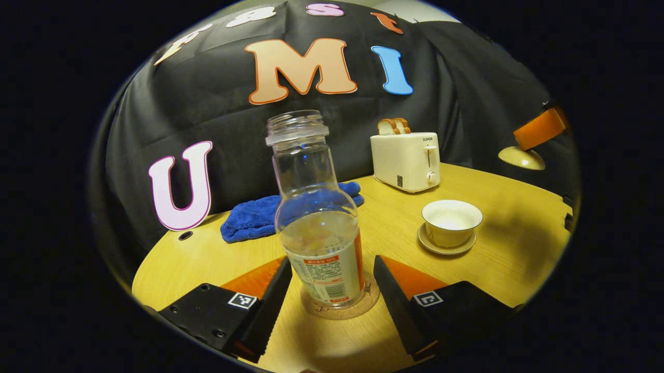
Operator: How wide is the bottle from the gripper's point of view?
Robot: 51 millimetres.
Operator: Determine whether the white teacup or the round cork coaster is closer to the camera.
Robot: The round cork coaster.
